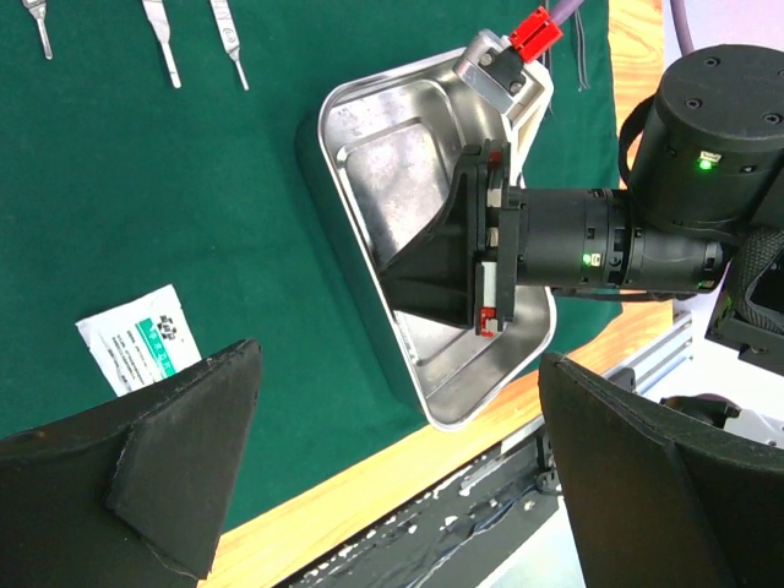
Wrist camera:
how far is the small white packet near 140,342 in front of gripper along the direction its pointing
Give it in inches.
2.1in in the pointing direction.
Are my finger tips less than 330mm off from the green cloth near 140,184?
Yes.
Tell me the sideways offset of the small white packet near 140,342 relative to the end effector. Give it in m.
It's 0.133m to the left.
